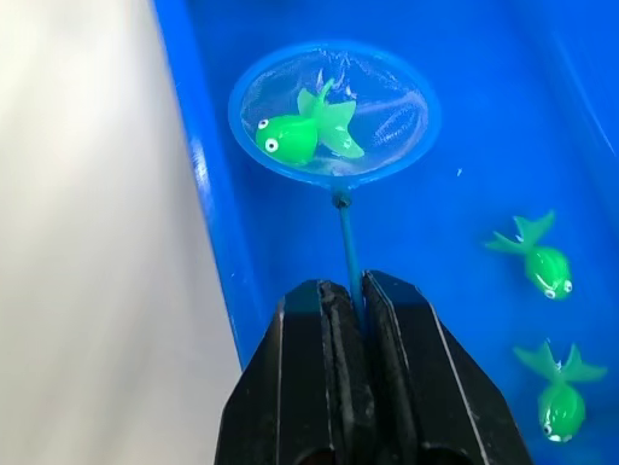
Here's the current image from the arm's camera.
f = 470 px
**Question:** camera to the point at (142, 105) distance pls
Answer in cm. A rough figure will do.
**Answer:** approximately 25 cm

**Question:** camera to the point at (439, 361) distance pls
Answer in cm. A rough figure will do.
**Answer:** approximately 6 cm

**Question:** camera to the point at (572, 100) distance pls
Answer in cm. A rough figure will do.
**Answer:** approximately 23 cm

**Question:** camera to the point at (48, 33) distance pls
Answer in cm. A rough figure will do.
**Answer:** approximately 26 cm

